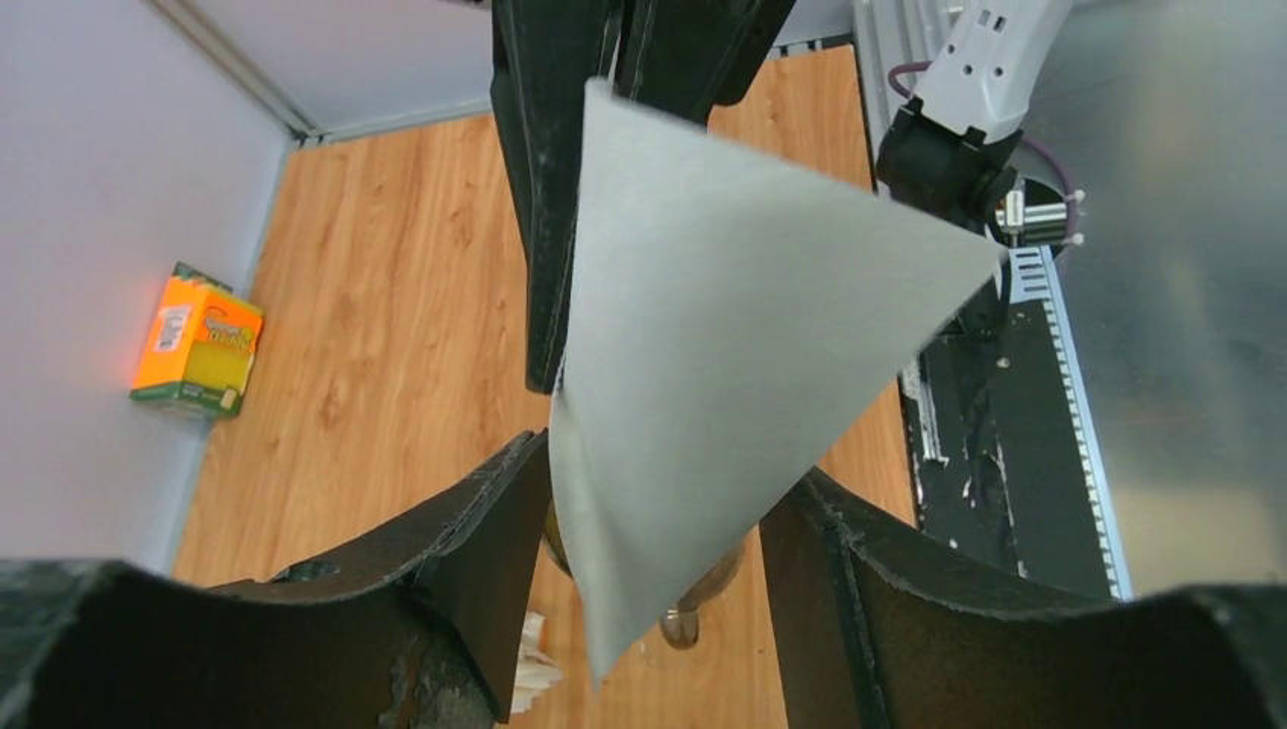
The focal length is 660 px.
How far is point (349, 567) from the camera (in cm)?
7.5
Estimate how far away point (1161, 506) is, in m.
0.454
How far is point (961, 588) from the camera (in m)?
0.069
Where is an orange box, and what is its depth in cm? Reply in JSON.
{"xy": [202, 340], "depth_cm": 66.8}
